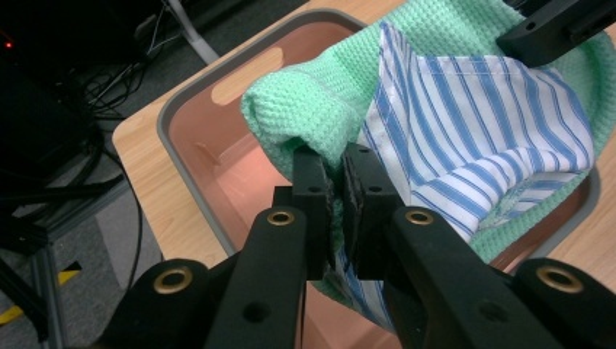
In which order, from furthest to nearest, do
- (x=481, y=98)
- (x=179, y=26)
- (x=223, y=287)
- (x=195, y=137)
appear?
(x=179, y=26) → (x=195, y=137) → (x=481, y=98) → (x=223, y=287)

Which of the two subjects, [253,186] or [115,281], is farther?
[115,281]

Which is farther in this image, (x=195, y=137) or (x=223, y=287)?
(x=195, y=137)

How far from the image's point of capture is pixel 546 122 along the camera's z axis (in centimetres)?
13.4

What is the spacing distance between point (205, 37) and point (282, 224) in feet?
5.875

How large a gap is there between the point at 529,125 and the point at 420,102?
54mm

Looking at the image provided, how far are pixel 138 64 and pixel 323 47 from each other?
1.562m

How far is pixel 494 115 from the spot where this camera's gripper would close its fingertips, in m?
0.071

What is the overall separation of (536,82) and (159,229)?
1.020 ft

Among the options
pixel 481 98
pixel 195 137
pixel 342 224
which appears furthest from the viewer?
pixel 195 137

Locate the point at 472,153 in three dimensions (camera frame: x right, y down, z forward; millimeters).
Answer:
(63, -8, 119)

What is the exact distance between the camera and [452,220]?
3.94 inches

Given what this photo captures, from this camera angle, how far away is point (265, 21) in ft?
5.243

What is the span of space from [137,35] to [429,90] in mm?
2030

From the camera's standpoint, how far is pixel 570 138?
13.4 cm

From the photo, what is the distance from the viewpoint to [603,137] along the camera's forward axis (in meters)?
0.145

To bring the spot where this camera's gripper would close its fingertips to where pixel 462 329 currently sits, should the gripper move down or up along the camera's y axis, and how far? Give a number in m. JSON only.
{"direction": "down", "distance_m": 0.016}

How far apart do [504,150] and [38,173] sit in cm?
157.1

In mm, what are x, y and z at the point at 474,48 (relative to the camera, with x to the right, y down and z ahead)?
(64, -48, 119)

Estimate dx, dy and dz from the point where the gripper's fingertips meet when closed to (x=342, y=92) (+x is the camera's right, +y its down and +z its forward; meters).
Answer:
(0.003, -0.037, 0.005)

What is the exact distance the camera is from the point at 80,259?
111.6 centimetres

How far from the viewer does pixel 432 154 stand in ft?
0.381

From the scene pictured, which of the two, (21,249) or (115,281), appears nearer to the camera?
(115,281)

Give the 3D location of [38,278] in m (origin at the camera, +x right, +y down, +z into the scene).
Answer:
(-0.934, 0.364, 1.087)

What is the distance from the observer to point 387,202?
77 millimetres

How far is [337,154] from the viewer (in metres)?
0.102

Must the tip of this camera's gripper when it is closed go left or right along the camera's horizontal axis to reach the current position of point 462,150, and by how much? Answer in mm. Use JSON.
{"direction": "right", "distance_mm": 49}
